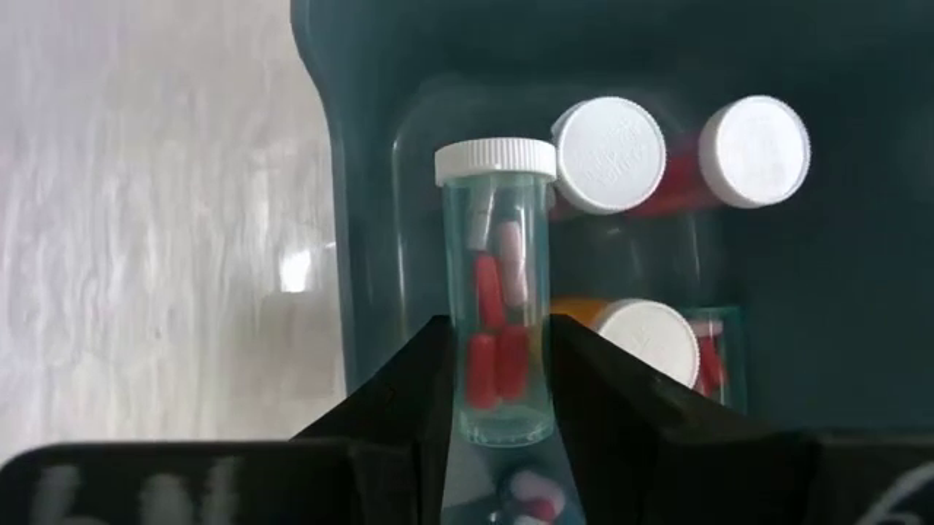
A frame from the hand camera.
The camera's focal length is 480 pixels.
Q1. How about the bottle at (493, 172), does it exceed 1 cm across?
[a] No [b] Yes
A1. b

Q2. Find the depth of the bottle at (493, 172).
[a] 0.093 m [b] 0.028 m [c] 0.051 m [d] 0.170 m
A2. a

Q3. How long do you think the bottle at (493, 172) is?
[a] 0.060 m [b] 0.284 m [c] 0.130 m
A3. a

